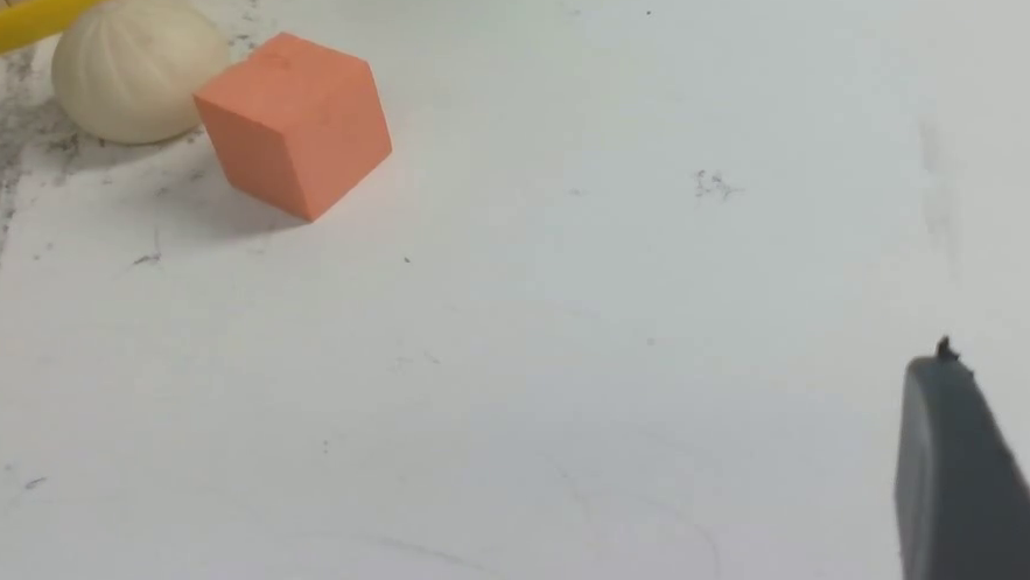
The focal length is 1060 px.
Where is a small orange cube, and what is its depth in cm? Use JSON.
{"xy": [289, 105], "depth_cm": 29.4}
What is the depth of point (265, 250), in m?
0.302
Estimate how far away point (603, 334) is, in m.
0.274
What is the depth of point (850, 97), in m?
0.337
